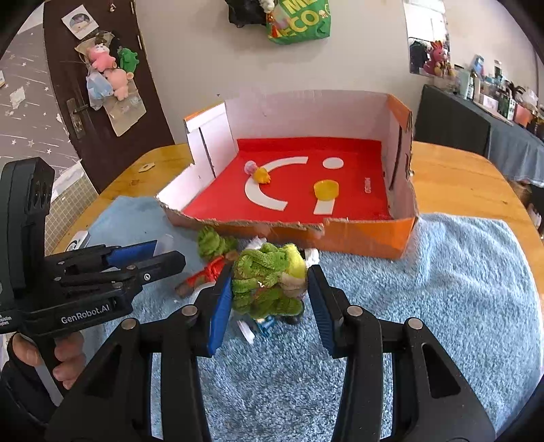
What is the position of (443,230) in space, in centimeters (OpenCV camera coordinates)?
(19.1, 1.5, 17.3)

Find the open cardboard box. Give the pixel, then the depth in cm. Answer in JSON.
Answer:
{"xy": [357, 238], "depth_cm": 15.5}

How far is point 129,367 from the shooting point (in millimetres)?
41

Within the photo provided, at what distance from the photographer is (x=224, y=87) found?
1.18m

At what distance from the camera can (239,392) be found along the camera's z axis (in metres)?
0.11

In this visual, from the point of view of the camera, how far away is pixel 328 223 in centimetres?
14.5

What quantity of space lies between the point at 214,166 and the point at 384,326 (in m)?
0.33

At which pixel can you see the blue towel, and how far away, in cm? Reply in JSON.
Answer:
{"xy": [424, 289], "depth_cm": 13.6}

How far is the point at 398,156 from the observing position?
21.0cm

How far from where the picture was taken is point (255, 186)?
29.3 cm

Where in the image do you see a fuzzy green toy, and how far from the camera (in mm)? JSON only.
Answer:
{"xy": [267, 277], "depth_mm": 107}

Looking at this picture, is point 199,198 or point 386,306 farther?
point 199,198

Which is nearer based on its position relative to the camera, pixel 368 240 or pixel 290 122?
pixel 368 240

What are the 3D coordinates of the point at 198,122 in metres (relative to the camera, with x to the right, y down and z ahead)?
(-0.107, -0.139, 0.276)

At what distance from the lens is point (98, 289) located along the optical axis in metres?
0.08

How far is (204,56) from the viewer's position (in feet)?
3.38

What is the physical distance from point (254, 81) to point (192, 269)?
128.0 centimetres

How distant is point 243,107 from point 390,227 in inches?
12.04

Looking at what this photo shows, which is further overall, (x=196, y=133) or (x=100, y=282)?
(x=196, y=133)

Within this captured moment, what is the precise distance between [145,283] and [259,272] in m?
0.09
